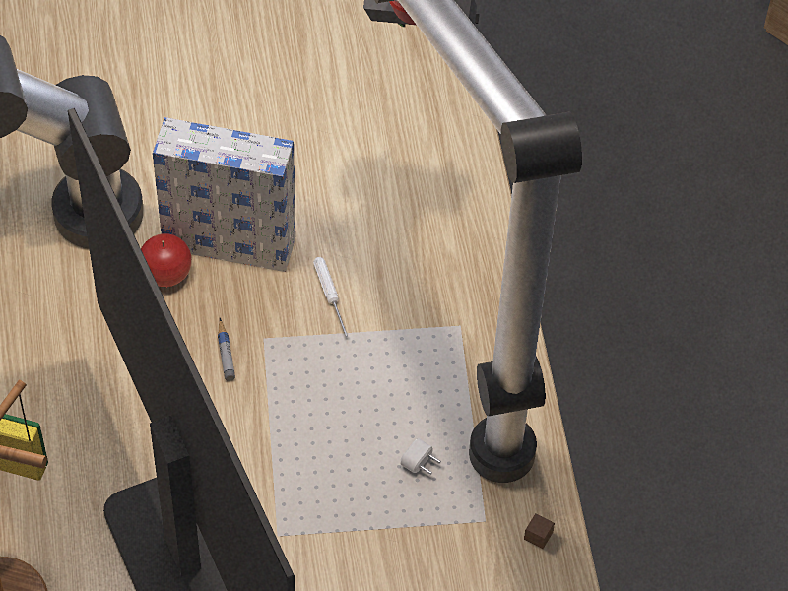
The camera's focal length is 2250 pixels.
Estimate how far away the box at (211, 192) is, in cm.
282.4
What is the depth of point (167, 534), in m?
2.627
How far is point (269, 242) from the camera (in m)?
2.850
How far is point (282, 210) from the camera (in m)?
2.785
